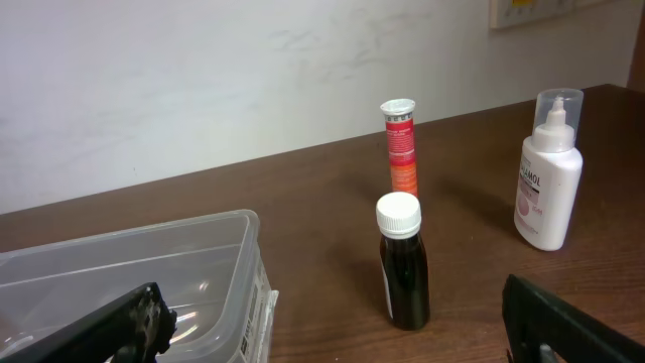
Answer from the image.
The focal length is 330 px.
How far should I advance the hand so its fingertips are level with the white cap seen at (x=397, y=205)?

Moving straight along its axis, the tool tip reaches the level of the white cap seen at (x=397, y=205) after 0.123m.

How far laterally do the gripper fingers have to travel to be aligned with the white cap seen at (x=397, y=205)?

Centering the tool tip on the white cap seen at (x=397, y=205) calls for a sideways translation of 0.052m right.

Right or left: which way to slide the gripper toward the white bottle?

To line up with the white bottle, the gripper must shift right.

How far is the white bottle beyond where the jaws currently end, along the gripper axis?

Depth-wise, along the approach, the white bottle lies in front of the fingers by 0.176m.

